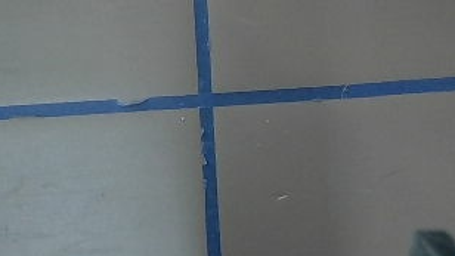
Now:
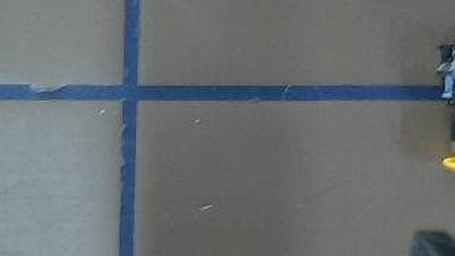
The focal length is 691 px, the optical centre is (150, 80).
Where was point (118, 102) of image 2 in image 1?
[196, 110]
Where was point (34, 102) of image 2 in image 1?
[122, 115]
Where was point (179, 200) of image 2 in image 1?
[256, 193]
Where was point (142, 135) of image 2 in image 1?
[219, 137]
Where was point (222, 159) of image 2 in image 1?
[291, 154]
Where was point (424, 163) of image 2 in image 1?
out of view
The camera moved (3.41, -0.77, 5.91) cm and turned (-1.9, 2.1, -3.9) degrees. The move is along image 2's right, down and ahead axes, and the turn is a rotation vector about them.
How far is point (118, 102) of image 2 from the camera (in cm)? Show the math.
Same point in image 1: (196, 110)
Lens distortion: small
With the camera's turn undone = (196, 110) rotated by (1.9, -2.1, 3.9) degrees = (169, 89)
Parallax in x = 169 - 118 = 51 px
Pixels from centre = 169 - 150 = 19 px
Depth = (focal length × move right - pixels from centre × move ahead) / parallax = (691 × 3.41 - 19 × 5.91) / 51 = (2356.31 - 112.29) / 51 = 2244.02 / 51 = 44.0 cm
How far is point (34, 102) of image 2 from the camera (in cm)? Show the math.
Same point in image 1: (122, 115)
Lens distortion: small
With the camera's turn undone = (122, 115) rotated by (1.9, -2.1, 3.9) degrees = (95, 89)
Parallax in x = 95 - 34 = 61 px
Pixels from centre = 95 - 150 = -55 px
Depth = (focal length × move right - pixels from centre × move ahead) / parallax = (691 × 3.41 - (-55) × 5.91) / 61 = (2356.31 - (-325.05)) / 61 = 2681.36 / 61 = 44.0 cm
